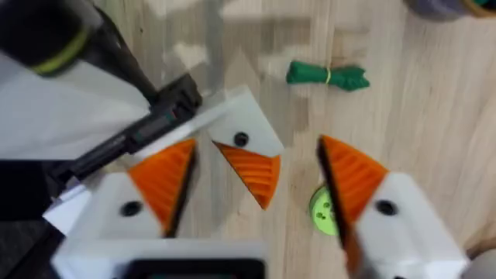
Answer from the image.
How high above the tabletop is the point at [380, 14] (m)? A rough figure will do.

0.00 m

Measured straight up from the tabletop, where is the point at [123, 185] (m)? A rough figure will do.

0.27 m

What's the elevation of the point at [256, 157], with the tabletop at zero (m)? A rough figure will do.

0.18 m

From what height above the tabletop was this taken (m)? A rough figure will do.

0.37 m

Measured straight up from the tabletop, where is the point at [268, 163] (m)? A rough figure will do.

0.18 m

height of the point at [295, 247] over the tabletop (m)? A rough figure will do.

0.00 m

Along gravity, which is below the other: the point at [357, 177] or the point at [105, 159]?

the point at [105, 159]

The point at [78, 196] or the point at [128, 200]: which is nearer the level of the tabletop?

the point at [78, 196]

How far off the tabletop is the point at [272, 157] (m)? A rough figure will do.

0.18 m

